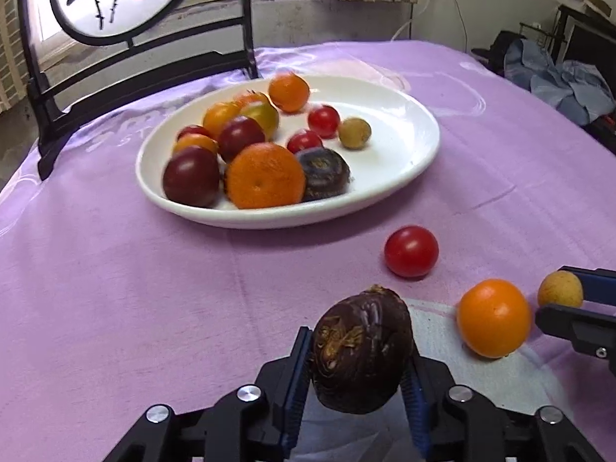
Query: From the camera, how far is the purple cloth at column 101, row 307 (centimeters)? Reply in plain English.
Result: From where the picture was taken, the purple cloth at column 101, row 307 is about 14.6 centimeters away.
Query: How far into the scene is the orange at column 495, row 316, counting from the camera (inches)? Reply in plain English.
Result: In this image, the depth of the orange at column 495, row 316 is roughly 5.0 inches.
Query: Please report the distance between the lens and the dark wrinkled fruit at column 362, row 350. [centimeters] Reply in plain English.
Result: The dark wrinkled fruit at column 362, row 350 appears at a camera distance of 8.8 centimeters.
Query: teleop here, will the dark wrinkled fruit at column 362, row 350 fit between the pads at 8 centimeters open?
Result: yep
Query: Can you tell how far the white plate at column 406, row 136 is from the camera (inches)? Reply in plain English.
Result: The white plate at column 406, row 136 lies at roughly 10.0 inches from the camera.
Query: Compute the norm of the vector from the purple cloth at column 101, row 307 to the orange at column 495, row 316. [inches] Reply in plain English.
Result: Between the purple cloth at column 101, row 307 and the orange at column 495, row 316, the distance is 8.9 inches.
